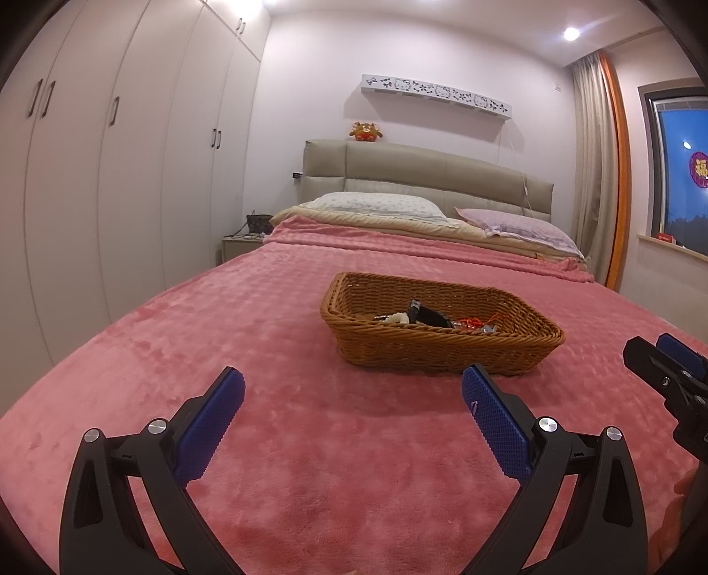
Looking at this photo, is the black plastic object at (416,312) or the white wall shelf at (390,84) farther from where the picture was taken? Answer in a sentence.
Comparing how far the black plastic object at (416,312) and the white wall shelf at (390,84) are from the camera, the farther is the white wall shelf.
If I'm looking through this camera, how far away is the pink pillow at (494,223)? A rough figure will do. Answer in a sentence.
Looking through the camera, the pink pillow at (494,223) is about 121 cm away.
